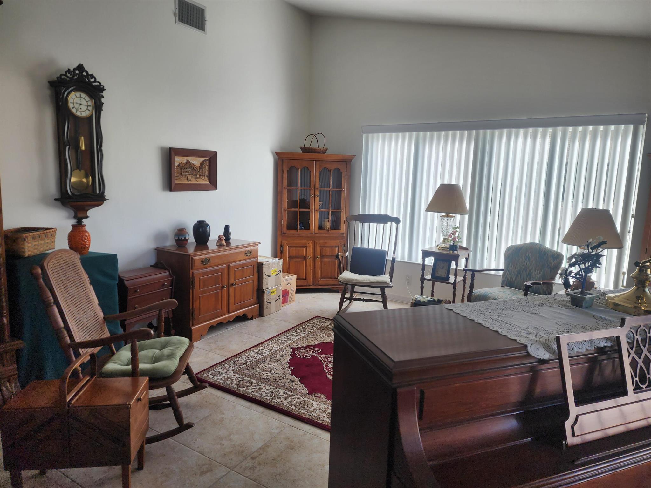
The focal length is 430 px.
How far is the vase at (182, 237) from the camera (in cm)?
381.7
